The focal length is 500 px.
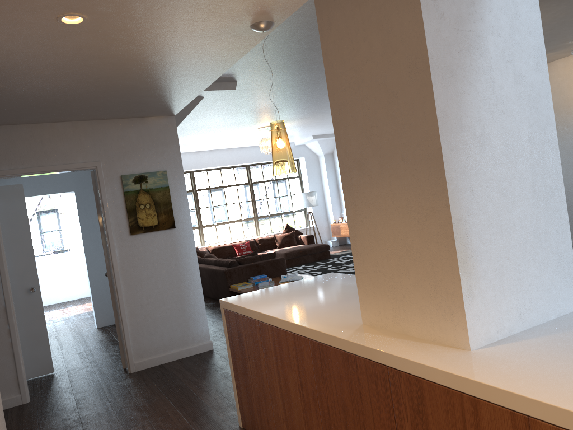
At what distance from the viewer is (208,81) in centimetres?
405

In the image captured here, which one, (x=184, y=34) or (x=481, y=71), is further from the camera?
(x=184, y=34)

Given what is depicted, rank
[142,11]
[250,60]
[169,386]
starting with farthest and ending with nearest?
[250,60]
[169,386]
[142,11]

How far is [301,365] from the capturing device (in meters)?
2.36

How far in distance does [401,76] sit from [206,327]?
162 inches

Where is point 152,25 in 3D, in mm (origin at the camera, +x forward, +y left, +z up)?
(2718, 734, 1037)

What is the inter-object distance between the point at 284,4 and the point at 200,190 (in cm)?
1021

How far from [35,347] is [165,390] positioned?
1891mm

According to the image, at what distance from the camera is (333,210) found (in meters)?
13.7

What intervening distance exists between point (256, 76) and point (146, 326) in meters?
3.18

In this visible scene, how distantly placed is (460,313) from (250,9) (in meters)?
1.95

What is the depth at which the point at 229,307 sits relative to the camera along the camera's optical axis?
314 cm

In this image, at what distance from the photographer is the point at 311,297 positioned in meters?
2.92

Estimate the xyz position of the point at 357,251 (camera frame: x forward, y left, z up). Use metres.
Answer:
(2.12, -0.30, -0.15)

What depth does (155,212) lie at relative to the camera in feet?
16.5

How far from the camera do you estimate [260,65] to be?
18.3 feet

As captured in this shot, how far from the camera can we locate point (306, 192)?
1300 cm

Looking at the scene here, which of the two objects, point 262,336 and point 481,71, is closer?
point 481,71

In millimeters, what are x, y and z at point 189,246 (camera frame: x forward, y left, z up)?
(5215, 1020, -326)

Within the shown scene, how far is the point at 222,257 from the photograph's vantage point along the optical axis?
1138 centimetres

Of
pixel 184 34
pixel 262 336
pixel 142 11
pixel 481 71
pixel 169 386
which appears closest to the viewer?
pixel 481 71

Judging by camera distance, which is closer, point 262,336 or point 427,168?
point 427,168

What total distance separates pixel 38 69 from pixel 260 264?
16.5 feet
